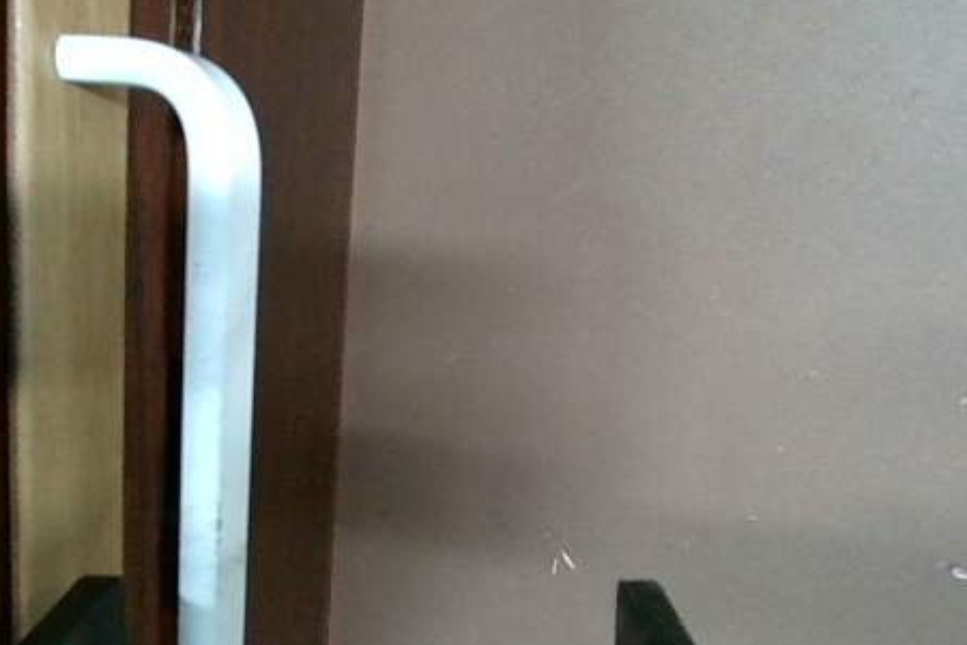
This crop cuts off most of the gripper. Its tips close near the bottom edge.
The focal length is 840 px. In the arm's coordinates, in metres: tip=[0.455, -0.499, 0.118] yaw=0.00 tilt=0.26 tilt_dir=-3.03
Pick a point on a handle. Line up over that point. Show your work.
Handle: pixel (205, 95)
Going straight down, the gripper lands at: (488, 446)
Error right in the image ≈ -0.016 m
Error up in the image ≈ 0.099 m
Image right, in the arm's axes = (cos(yaw), sin(yaw)) = (cos(0.00), sin(0.00)) = (1.000, 0.000)
Image up, in the arm's axes = (-sin(yaw), cos(yaw)) = (0.000, 1.000)
Move = error right × image right + error up × image up = -0.016 × (1.000, 0.000) + 0.099 × (0.000, 1.000) = (-0.016, 0.099) m
Goal = tip + move = (0.455, -0.499) + (-0.016, 0.099) = (0.439, -0.400) m
Length of the move = √((-0.016)² + 0.099²) = 0.100 m
Lined up before moving (within 0.02 m)? 0.100 ≥ 0.02, so no
